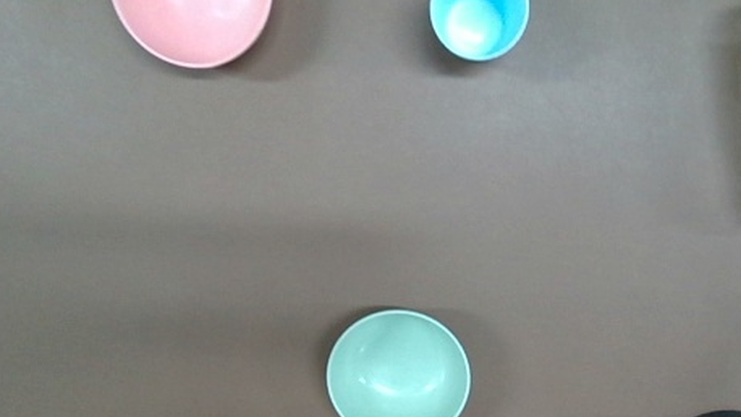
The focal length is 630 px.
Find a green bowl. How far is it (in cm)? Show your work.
Location: (398, 379)
Edge pixels: (327, 378), (470, 378)
Size in the image = 470 - 327 = 143 px
Real size ≈ 14.2 cm
Distance from the camera = focal length * real size / size in the image = 630 * 14.2 / 143 = 62.6 cm
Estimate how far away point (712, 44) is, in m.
0.565
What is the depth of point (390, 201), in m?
0.605
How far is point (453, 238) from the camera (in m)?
0.612
